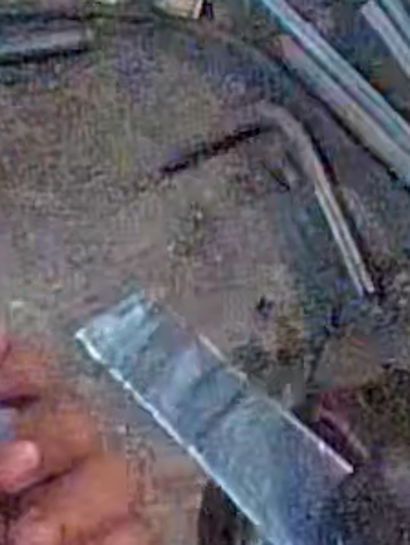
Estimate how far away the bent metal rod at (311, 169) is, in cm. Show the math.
Edges: (165, 164), (376, 292)
Actual size ≈ 17.9 cm
Apparent size = √((376 - 165)² + (292 - 164)²) = 247 px
Focal length ≈ 1020 px
Depth = focal length · actual size / apparent size = 1020 · 17.9 / 247 = 73.9 cm
